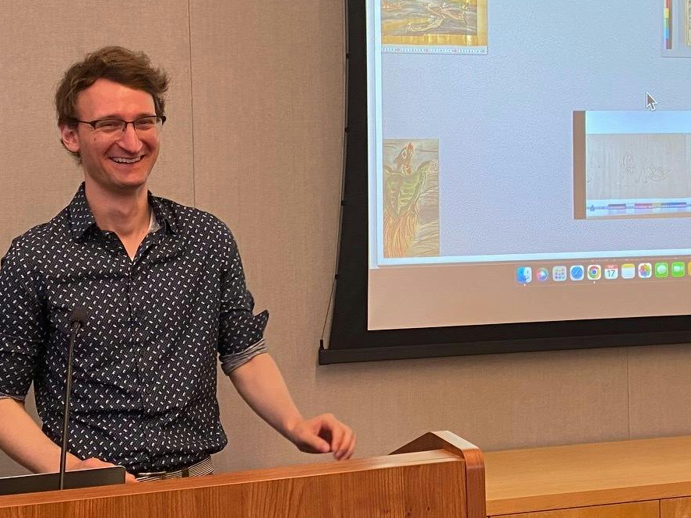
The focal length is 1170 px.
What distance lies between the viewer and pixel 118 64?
214cm

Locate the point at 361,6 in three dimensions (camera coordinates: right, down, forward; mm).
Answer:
(40, -622, 2878)

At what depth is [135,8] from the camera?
2.84 m

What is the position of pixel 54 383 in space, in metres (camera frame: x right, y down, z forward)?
(-0.52, 0.22, 2.18)

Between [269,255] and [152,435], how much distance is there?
33.7 inches

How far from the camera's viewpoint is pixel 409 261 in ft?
9.68

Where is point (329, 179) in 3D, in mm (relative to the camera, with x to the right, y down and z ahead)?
(-39, -200, 2957)

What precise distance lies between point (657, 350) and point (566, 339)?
0.30 meters

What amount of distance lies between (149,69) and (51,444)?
2.27 feet

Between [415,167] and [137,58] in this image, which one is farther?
[415,167]

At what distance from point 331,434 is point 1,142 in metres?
1.21

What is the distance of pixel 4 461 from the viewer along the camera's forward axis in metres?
2.83

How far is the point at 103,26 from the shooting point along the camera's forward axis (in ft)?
9.25

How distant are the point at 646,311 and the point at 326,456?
0.99 m

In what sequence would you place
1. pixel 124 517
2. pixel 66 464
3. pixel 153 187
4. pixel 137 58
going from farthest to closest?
pixel 153 187
pixel 137 58
pixel 66 464
pixel 124 517

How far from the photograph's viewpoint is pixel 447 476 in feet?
4.82

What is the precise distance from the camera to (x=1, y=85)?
2.78 m

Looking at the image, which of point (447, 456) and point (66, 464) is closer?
point (447, 456)

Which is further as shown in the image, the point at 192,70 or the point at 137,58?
the point at 192,70

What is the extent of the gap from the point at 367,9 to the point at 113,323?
3.78 feet

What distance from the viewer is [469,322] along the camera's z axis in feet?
9.82

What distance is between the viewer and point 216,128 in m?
2.89

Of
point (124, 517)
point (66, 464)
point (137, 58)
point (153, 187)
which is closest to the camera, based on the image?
point (124, 517)
